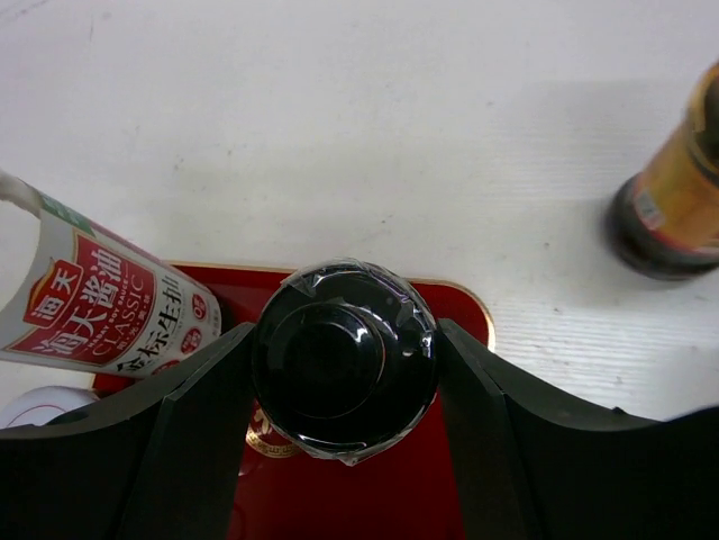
How far is the red tray at x=455, y=304 from where the picture was taken? Measure in mm. Use a full sentence.
Answer: From where the picture was taken, the red tray at x=455, y=304 is about 257 millimetres away.
How far away does the red label at x=101, y=298 sit from the point where this was shot? Measure in mm. Use a full sentence.
Answer: The red label at x=101, y=298 appears at a camera distance of 169 millimetres.
Compared with point x=375, y=29, is the small dark black-capped bottle at x=343, y=366 closer to the camera? Return a boolean.
Answer: True
What's the z-distance of the red-capped orange-brown jar at x=674, y=203 from the camera? Measure in mm. Use a full sentence.
Answer: The z-distance from the camera to the red-capped orange-brown jar at x=674, y=203 is 198 millimetres.
What's the range from the camera to point x=557, y=329? Measure in mm. Tell me briefly.
Answer: The z-distance from the camera to point x=557, y=329 is 254 millimetres.
